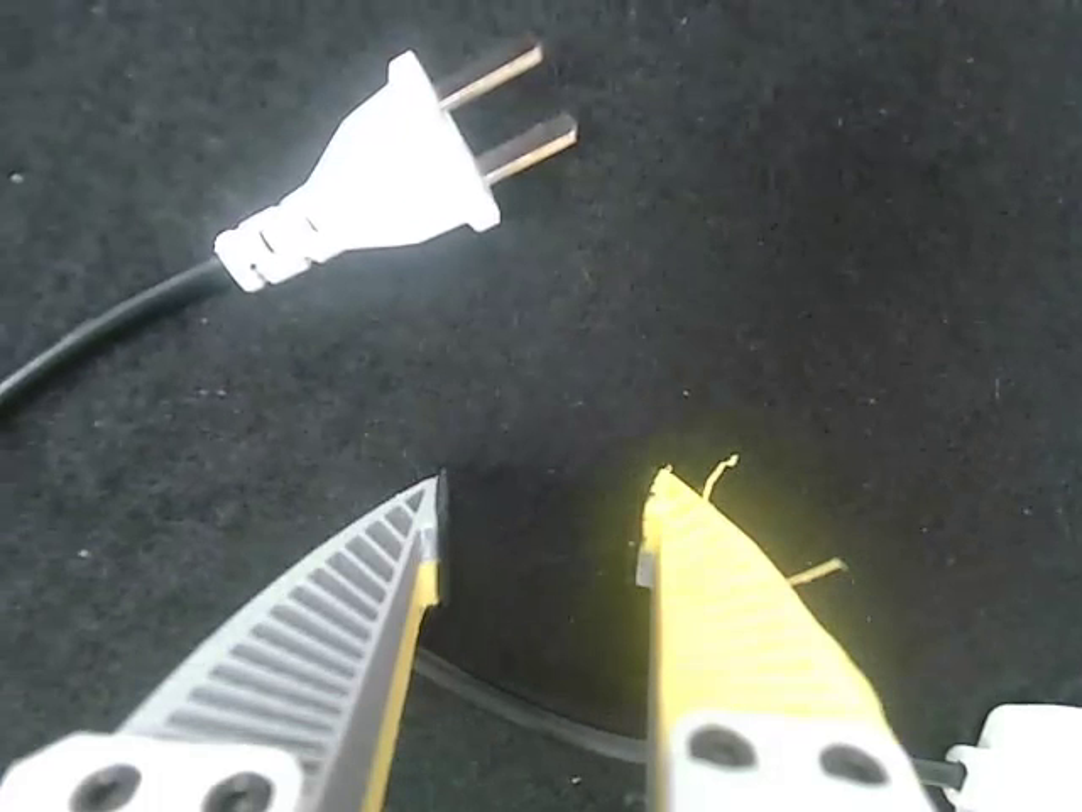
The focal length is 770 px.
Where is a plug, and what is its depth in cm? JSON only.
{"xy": [396, 178], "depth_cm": 10.6}
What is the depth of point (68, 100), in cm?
11.1
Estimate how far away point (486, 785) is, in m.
0.14
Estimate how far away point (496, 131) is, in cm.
12.2
